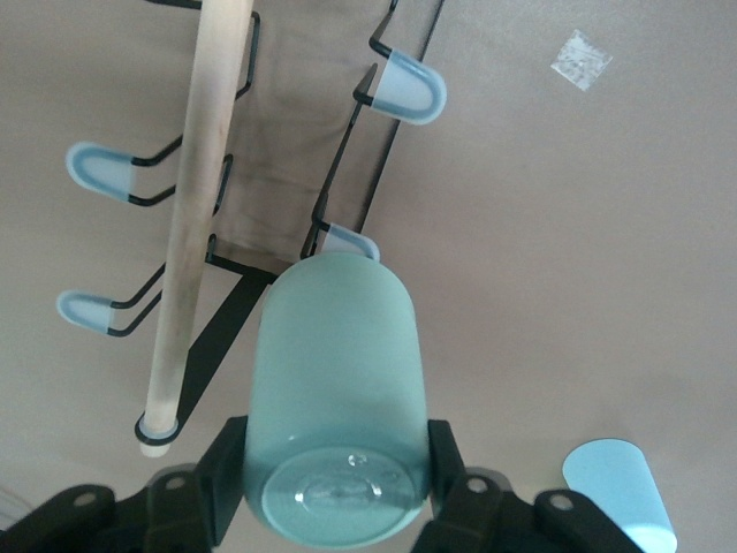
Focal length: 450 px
Distance between the mint green cup seen at <334, 357> and pixel <236, 414> please
Give it in centimeters. No need to be exact. If something is missing from the image, reply "n/a".
around 34 centimeters

Please compare pixel <475, 283> and the peg seen at <347, 243> and say which is nearer to the camera. If something is missing from the image, reply "n/a".
the peg seen at <347, 243>

